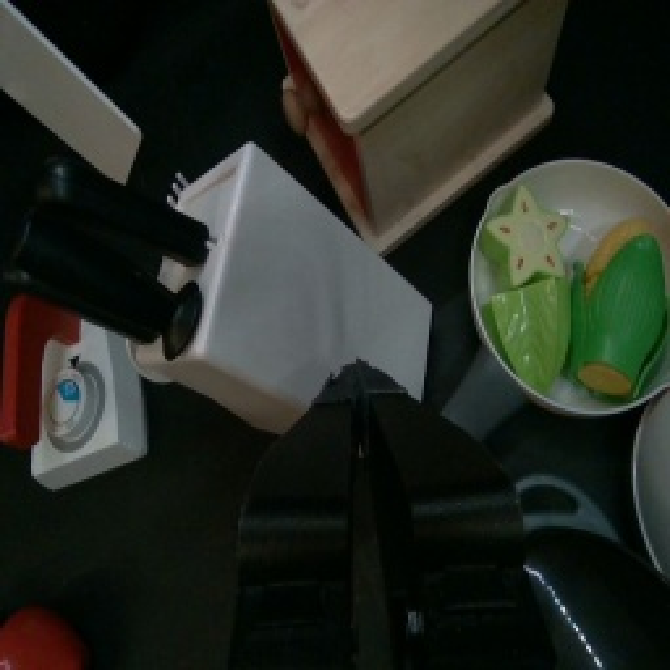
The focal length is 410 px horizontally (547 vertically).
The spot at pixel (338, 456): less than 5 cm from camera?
No.
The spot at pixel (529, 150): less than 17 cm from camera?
No.
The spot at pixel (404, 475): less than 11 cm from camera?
Yes.
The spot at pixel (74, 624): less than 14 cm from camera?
No.
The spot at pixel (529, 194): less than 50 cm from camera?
Yes.
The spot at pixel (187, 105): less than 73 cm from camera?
Yes.
